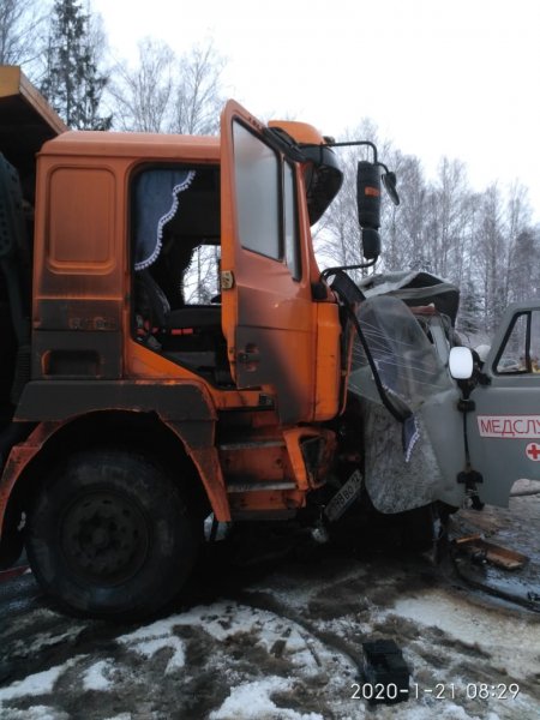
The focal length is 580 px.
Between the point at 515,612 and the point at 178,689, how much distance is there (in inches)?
83.7

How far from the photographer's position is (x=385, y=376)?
13.2 feet

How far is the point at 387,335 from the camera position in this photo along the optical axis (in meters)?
4.18

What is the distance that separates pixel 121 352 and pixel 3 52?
60.9 ft

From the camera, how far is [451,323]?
778cm

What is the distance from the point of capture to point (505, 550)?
4.50m

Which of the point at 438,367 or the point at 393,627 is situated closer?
the point at 393,627

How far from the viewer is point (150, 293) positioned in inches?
143

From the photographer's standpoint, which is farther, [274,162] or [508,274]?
[508,274]

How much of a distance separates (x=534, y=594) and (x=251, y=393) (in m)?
2.37

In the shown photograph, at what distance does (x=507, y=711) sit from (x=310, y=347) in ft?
6.86

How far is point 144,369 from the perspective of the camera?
135 inches

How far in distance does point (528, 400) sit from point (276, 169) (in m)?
2.16

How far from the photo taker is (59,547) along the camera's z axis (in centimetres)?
351

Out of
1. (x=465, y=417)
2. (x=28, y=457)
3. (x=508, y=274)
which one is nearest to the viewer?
(x=28, y=457)

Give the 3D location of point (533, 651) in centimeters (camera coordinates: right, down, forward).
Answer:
(144, 159, 316)

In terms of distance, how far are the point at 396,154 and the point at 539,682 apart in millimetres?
30590

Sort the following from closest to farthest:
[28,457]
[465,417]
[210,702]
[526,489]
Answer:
[210,702] → [28,457] → [465,417] → [526,489]

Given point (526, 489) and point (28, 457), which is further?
point (526, 489)

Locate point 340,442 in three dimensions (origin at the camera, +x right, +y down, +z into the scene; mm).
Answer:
(511, 598, 4199)

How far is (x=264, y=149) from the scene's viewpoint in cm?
347

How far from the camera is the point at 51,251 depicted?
11.1 feet

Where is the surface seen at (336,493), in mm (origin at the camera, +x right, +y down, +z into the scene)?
(472, 949, 4094)
